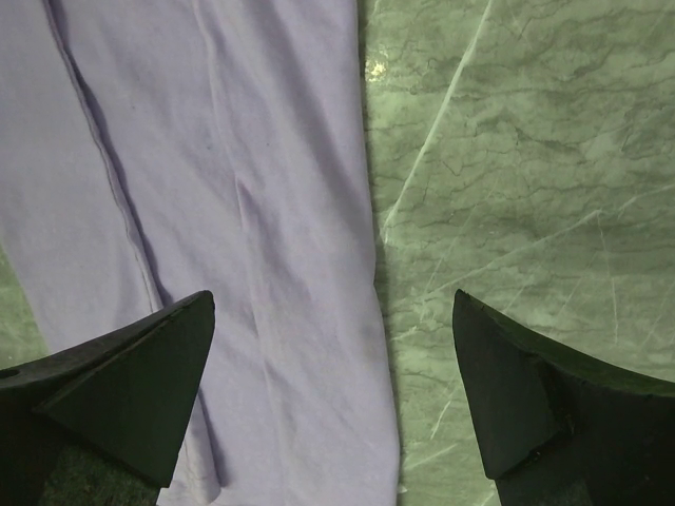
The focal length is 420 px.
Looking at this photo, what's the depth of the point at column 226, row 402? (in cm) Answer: 28.6cm.
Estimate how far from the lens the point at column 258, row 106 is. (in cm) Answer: 21.0cm.
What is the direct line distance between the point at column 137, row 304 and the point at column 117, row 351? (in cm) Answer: 20.4cm.
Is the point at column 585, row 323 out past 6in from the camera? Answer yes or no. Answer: Yes.
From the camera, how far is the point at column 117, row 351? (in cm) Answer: 8.9cm.
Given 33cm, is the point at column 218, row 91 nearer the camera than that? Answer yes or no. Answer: Yes.
